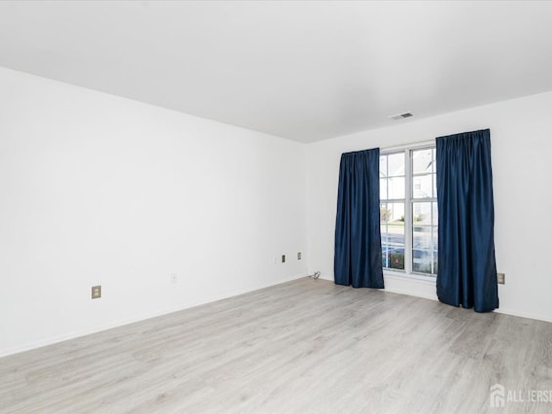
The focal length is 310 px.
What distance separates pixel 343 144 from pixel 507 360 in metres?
3.65

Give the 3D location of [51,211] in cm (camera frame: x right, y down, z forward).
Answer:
(-210, 4, 294)

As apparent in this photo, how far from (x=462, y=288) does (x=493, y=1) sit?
310 centimetres

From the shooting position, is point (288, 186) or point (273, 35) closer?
point (273, 35)

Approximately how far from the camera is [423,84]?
120 inches

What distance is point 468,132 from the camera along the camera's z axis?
12.3ft

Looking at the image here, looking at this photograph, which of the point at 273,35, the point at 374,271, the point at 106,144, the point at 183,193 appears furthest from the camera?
the point at 374,271

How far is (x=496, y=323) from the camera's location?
3230 mm

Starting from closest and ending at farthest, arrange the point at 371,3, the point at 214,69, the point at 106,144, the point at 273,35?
the point at 371,3 < the point at 273,35 < the point at 214,69 < the point at 106,144

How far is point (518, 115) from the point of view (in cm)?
344

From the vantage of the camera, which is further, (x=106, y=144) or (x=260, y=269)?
(x=260, y=269)

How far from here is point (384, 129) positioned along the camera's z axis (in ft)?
15.3

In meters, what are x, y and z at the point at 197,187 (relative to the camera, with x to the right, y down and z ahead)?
(-1.03, -0.26, 4.08)

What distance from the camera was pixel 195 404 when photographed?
1.96 meters

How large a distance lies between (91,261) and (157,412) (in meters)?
1.84

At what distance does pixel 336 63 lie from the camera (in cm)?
261

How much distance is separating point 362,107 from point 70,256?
3.55 meters

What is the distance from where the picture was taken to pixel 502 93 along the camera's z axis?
3291 millimetres

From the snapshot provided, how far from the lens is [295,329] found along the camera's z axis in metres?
3.15

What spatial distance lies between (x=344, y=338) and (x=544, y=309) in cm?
228

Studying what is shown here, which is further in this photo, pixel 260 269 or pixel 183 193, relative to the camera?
pixel 260 269

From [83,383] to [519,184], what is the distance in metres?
4.57

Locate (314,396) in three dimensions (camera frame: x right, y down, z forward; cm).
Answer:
(25, 125, 202)
